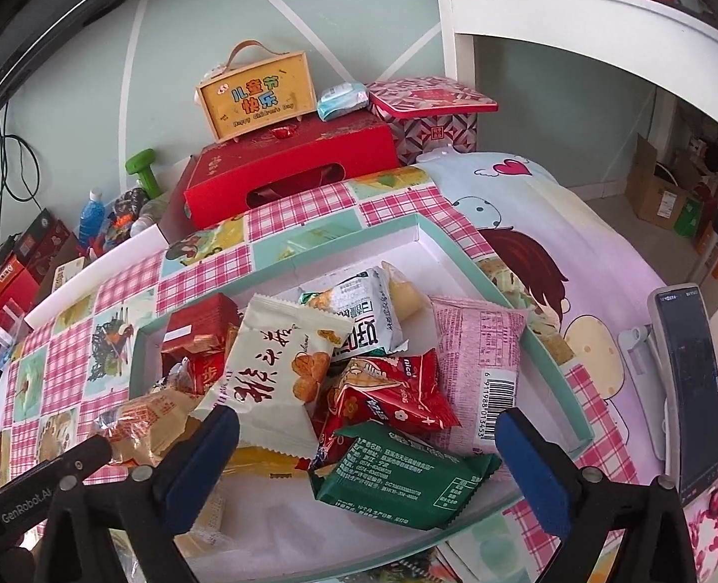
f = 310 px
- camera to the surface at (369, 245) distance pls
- 27.6 cm
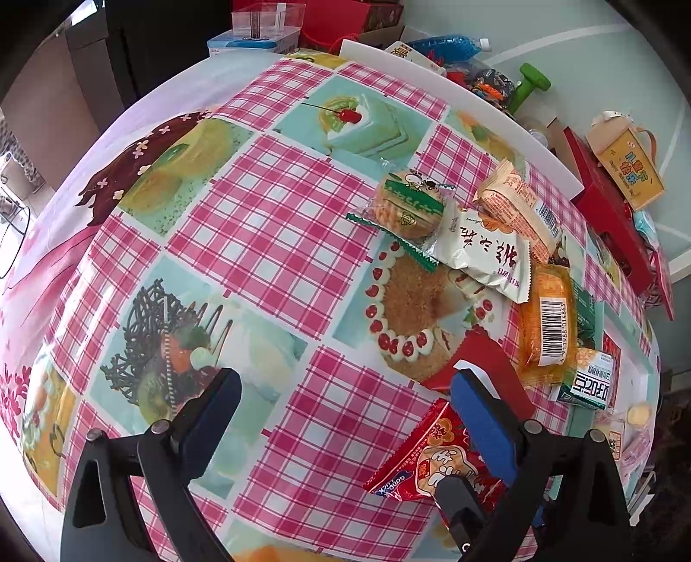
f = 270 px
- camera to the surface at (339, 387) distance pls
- 14.5 cm
